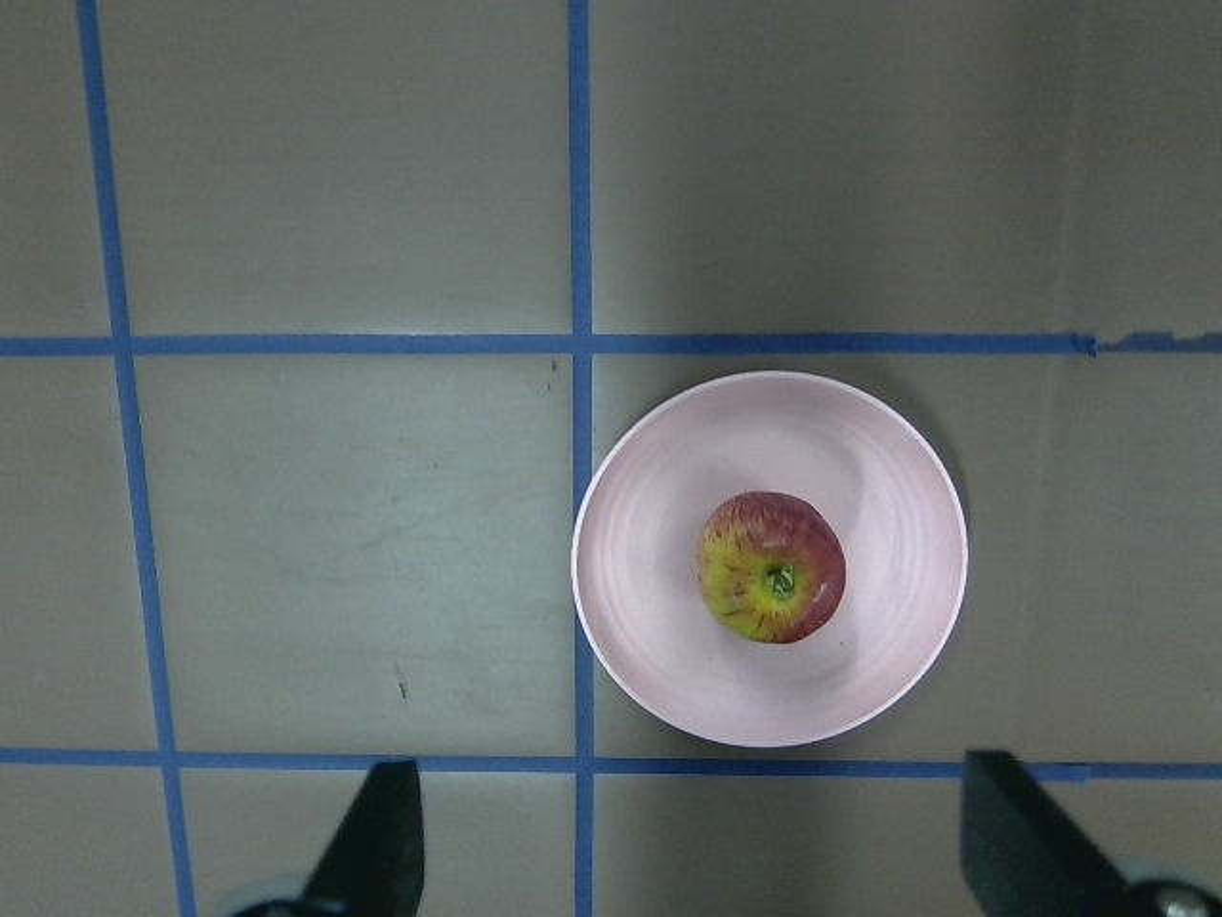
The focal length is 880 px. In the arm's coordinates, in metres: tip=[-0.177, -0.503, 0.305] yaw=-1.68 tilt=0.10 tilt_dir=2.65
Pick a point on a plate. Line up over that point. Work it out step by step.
Plate: pixel (804, 434)
Spot straight below the gripper: (662, 456)
Error right in the image ≈ 0.073 m
Error up in the image ≈ 0.011 m
Image right, in the arm's axes = (cos(yaw), sin(yaw)) = (cos(-1.68), sin(-1.68)) = (-0.109, -0.994)
Image up, in the arm's axes = (-sin(yaw), cos(yaw)) = (0.994, -0.109)
Move = error right * image right + error up * image up = 0.073 * (-0.109, -0.994) + 0.011 * (0.994, -0.109) = (0.003, -0.074) m
Goal = tip + move = (-0.177, -0.503) + (0.003, -0.074) = (-0.174, -0.577) m
Distance to move = sqrt(0.003^2 + (-0.074)^2) = 0.074 m
Lined up to begin with (within 0.02 m)? 0.074 >= 0.02, so no
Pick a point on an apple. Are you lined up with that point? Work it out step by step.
Apple: pixel (770, 558)
Spot straight below the gripper: (662, 456)
Error right in the image ≈ 0.048 m
Error up in the image ≈ -0.035 m
Image right, in the arm's axes = (cos(yaw), sin(yaw)) = (cos(-1.68), sin(-1.68)) = (-0.109, -0.994)
Image up, in the arm's axes = (-sin(yaw), cos(yaw)) = (0.994, -0.109)
Move = error right * image right + error up * image up = 0.048 * (-0.109, -0.994) + (-0.035) * (0.994, -0.109) = (-0.040, -0.044) m
Goal = tip + move = (-0.177, -0.503) + (-0.040, -0.044) = (-0.217, -0.547) m
Distance to move = sqrt((-0.040)^2 + (-0.044)^2) = 0.059 m
Lined up (within 0.02 m)? 0.059 >= 0.02, so no
